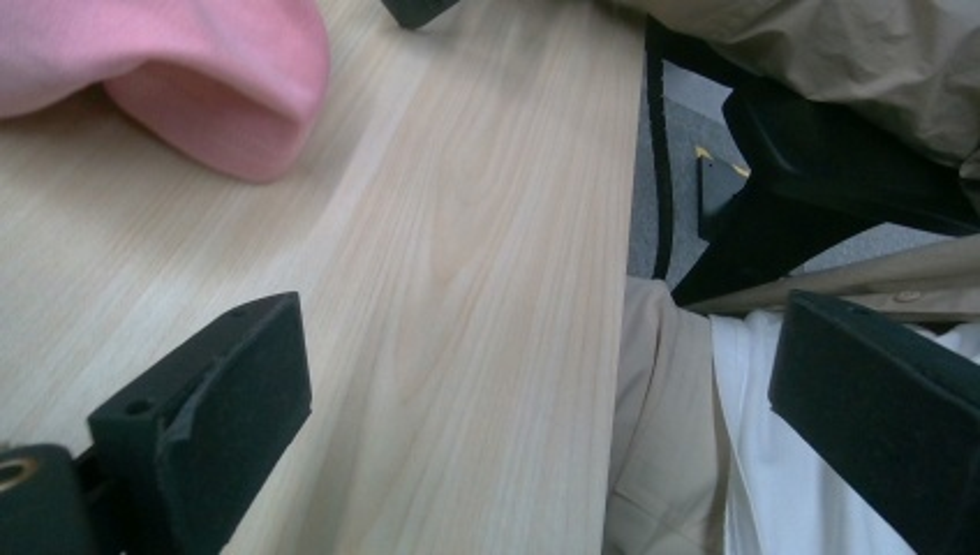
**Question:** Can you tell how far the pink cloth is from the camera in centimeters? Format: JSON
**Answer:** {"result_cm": 12.9}

